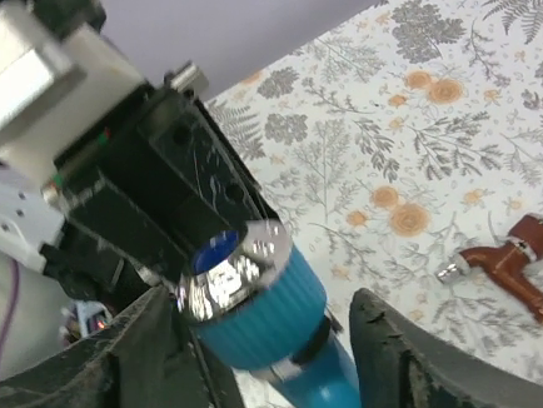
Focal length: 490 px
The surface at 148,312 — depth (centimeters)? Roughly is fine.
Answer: 12
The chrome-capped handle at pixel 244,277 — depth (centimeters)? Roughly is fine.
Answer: 13
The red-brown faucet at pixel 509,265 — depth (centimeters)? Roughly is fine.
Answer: 43
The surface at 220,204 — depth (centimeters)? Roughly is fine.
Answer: 20
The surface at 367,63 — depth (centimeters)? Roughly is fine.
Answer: 67
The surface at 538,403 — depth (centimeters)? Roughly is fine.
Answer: 6
